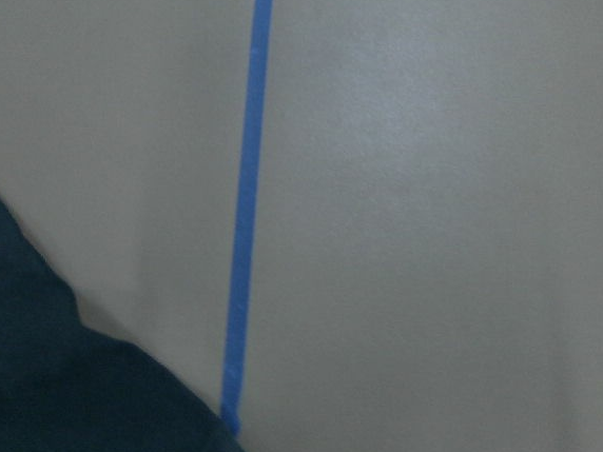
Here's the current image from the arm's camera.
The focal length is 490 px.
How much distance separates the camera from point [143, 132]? 267 mm.
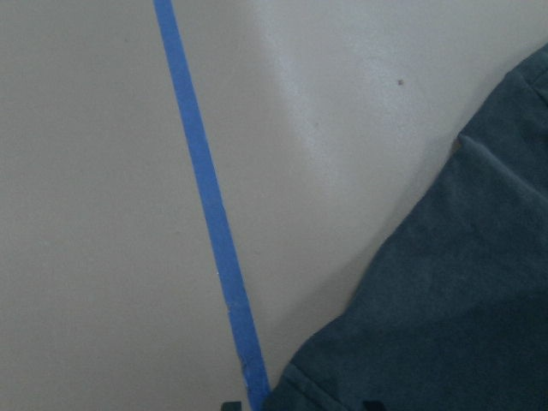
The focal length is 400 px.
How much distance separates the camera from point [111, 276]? 176 mm.
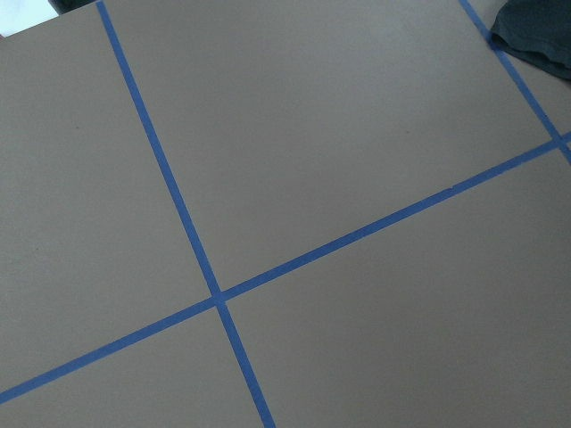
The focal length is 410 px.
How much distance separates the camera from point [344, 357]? 401 mm.
